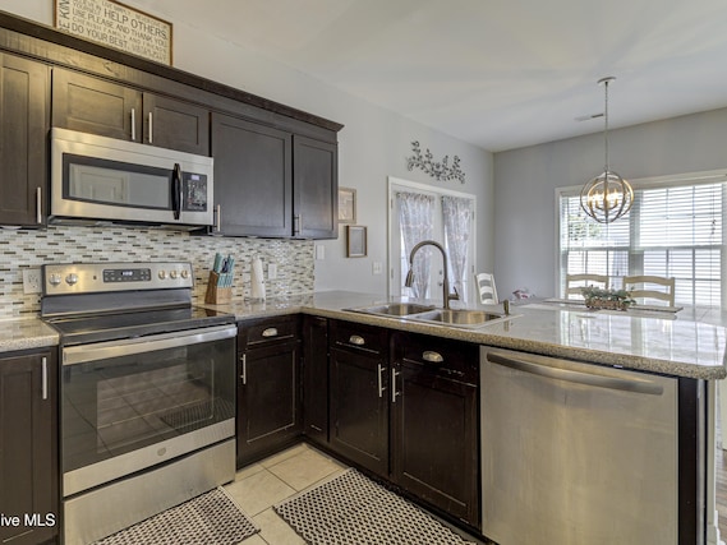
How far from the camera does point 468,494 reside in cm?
171

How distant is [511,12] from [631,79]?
1.73 m

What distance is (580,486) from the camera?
1.41m

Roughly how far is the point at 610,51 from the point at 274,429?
356 cm

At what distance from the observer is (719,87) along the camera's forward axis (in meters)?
3.69

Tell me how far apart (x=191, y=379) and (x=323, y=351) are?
768mm

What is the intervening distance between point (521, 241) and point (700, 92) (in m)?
2.38

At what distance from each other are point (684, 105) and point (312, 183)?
3950mm

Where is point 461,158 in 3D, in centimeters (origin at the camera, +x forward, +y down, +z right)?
(523, -150, 129)

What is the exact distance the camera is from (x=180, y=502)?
6.28ft

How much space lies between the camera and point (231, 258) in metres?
2.58

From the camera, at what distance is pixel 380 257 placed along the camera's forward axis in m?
4.00

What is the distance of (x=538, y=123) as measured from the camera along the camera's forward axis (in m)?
4.60

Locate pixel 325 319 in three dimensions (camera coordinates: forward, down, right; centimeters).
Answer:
(235, 29, -23)

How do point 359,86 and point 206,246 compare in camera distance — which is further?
point 359,86

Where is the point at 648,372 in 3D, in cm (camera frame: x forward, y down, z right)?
(128, 32, 90)

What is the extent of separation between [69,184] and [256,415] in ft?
4.95

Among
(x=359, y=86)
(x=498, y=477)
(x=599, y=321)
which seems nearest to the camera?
(x=498, y=477)

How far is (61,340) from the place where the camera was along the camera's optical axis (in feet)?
4.97

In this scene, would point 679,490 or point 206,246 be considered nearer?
point 679,490

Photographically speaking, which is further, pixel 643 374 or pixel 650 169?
pixel 650 169

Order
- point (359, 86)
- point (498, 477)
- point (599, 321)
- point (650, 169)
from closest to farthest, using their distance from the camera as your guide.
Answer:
point (498, 477) → point (599, 321) → point (359, 86) → point (650, 169)

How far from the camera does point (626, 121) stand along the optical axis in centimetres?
455
